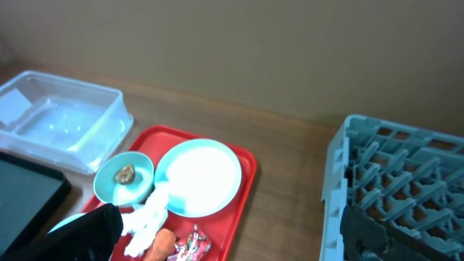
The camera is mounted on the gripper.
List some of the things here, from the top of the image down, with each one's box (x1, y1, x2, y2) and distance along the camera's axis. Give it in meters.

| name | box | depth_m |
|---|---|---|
| clear plastic container | [0, 71, 133, 174] | 0.625 |
| light blue crate | [320, 115, 464, 261] | 0.476 |
| red tray | [81, 125, 257, 261] | 0.585 |
| light blue plate | [154, 138, 241, 218] | 0.518 |
| light blue bowl | [94, 152, 154, 207] | 0.488 |
| black tray | [0, 152, 71, 256] | 0.503 |
| brown food piece | [115, 165, 136, 185] | 0.494 |
| crumpled white tissue | [121, 184, 168, 257] | 0.419 |
| brown food piece | [143, 228, 176, 261] | 0.401 |

